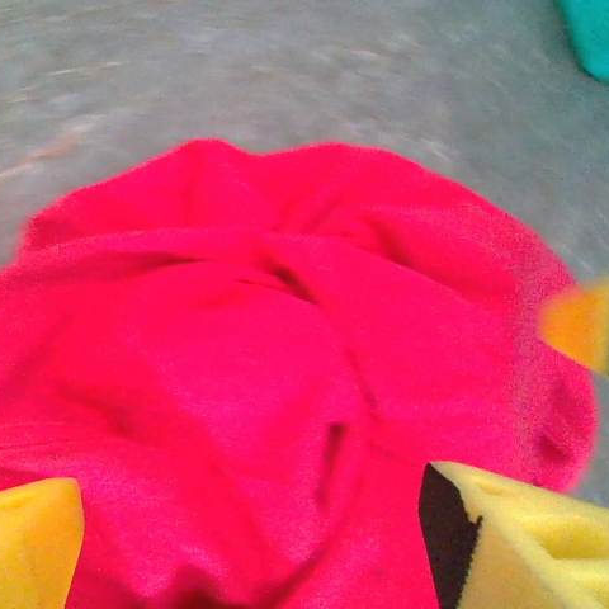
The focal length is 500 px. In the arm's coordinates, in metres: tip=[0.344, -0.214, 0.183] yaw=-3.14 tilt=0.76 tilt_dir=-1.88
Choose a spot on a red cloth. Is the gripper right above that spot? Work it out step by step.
Red cloth: at (241, 341)
Spot straight below the gripper: (180, 467)
Offset right in the picture ≈ 0.023 m
Offset up in the picture ≈ 0.047 m
Picture right, in the arm's axes = (cos(yaw), sin(yaw)) = (cos(-3.14), sin(-3.14)) = (-1.000, -0.002)
Picture up, in the arm's axes = (-sin(yaw), cos(yaw)) = (0.002, -1.000)
Move = offset right · picture right + offset up · picture up = 0.023 · (-1.000, -0.002) + 0.047 · (0.002, -1.000) = (-0.023, -0.047) m
New position = tip + move = (0.344, -0.214) + (-0.023, -0.047) = (0.321, -0.261) m
Distance to move = √((-0.023)² + (-0.047)²) = 0.052 m
Lined up (within 0.02 m)? 0.052 ≥ 0.02, so no
